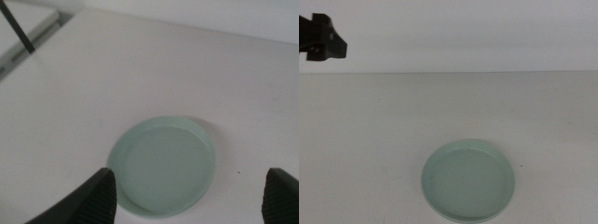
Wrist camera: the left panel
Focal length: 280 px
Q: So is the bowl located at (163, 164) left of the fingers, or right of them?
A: left
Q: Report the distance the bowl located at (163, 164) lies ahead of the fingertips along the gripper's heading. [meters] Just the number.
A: 0.317
